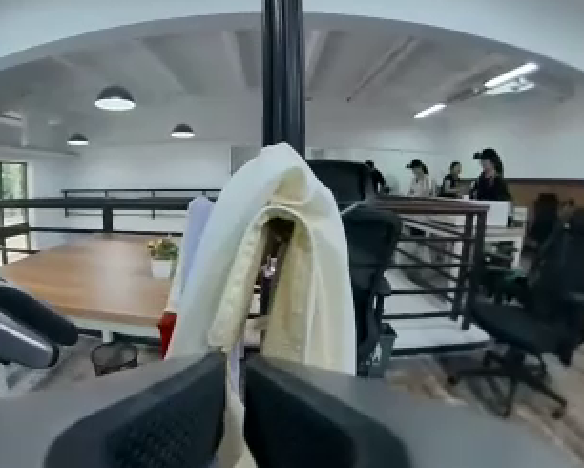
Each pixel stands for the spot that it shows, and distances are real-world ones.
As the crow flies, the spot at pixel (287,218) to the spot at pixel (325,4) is 191.2 cm.
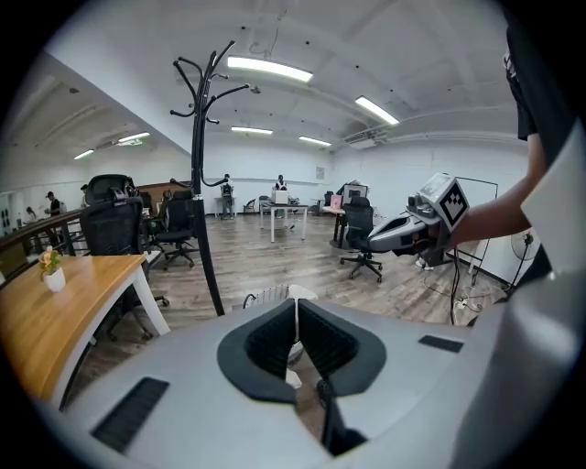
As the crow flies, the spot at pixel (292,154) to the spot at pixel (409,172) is 427.6 cm.
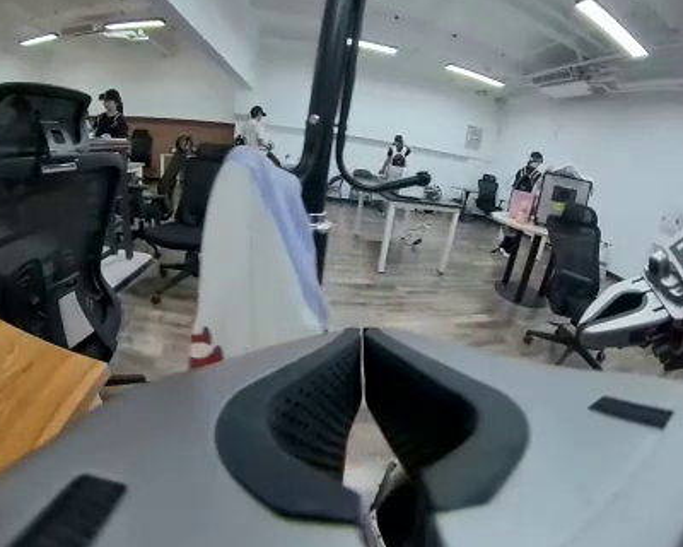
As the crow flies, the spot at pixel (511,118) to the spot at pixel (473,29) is 255.5 cm.
